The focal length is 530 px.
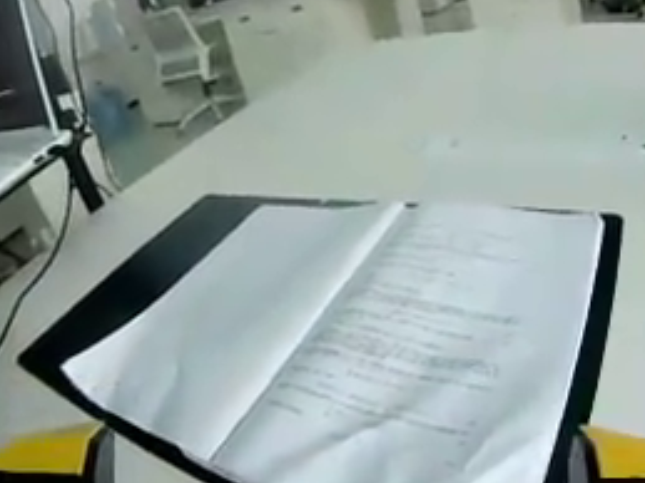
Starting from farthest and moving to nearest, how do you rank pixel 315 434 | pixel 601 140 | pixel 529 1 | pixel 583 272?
1. pixel 529 1
2. pixel 601 140
3. pixel 583 272
4. pixel 315 434

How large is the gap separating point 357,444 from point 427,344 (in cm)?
8.5

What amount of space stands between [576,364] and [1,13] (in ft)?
2.483

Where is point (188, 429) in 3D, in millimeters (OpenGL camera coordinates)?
(-88, -124, -322)

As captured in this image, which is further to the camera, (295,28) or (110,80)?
(110,80)

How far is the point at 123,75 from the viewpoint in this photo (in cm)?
369.2

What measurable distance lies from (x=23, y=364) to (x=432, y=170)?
0.466 m

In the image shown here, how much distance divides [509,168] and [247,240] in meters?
0.277

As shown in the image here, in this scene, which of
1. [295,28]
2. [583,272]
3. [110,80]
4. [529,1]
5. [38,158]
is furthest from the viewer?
[110,80]

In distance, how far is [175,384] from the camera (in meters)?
0.366

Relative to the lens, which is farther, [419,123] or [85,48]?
[85,48]

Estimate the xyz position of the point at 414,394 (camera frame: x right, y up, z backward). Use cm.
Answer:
(5.4, -9.1, -29.9)

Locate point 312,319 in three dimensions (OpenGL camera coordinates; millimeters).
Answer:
(-7, -58, -386)

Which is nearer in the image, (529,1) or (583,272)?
(583,272)

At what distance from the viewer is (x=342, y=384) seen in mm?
321

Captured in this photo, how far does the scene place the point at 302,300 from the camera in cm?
41.0

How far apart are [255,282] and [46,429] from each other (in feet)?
0.728

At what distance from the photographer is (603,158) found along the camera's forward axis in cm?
47.3

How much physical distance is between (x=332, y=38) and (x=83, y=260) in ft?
7.582

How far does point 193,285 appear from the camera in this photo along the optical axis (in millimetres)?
485

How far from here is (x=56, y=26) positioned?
3.673 metres

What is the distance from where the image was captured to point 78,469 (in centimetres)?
11.7

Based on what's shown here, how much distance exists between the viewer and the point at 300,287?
427 millimetres
